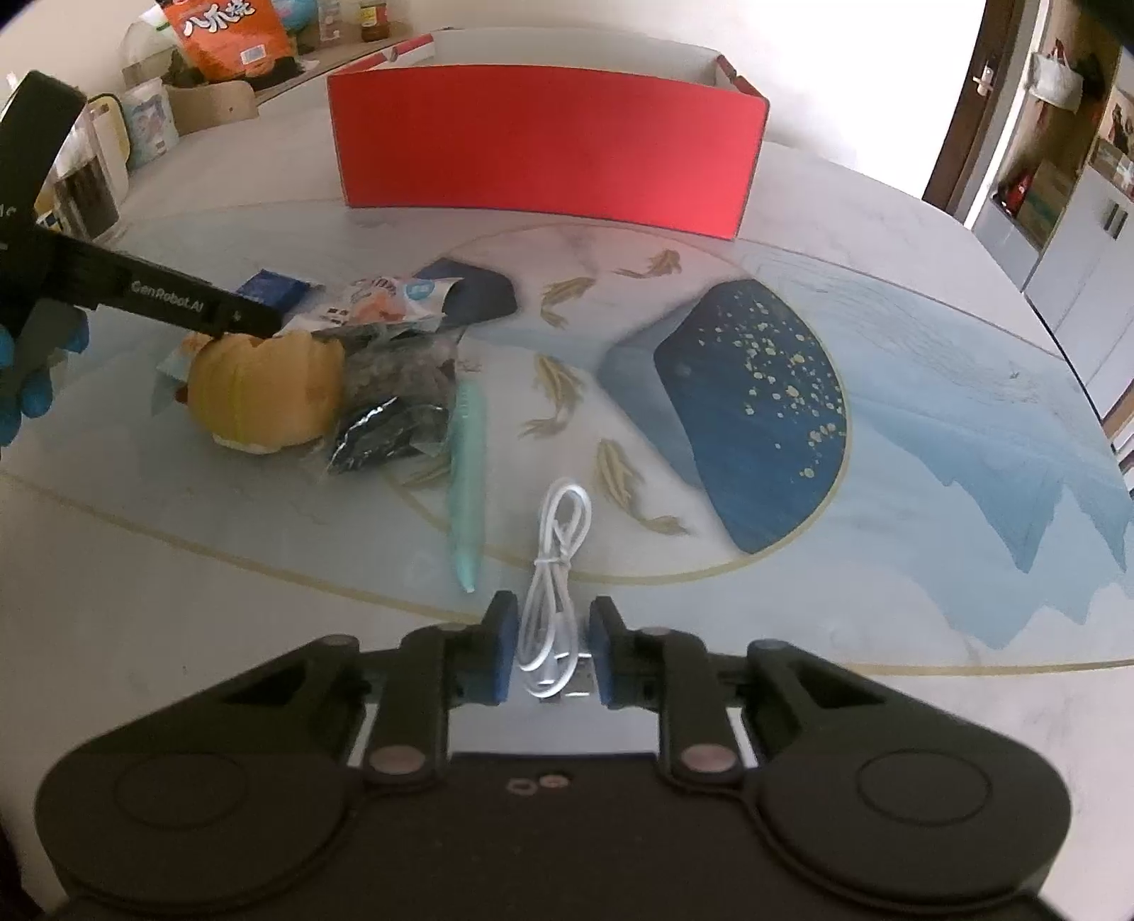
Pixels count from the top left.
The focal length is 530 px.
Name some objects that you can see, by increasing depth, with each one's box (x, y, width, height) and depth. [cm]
- black plastic packet: [327, 334, 132, 139], 18.5 cm
- white snack packet: [284, 276, 176, 59], 21.9 cm
- blue packet: [237, 269, 78, 44], 25.0 cm
- red box: [328, 29, 440, 210], 26.4 cm

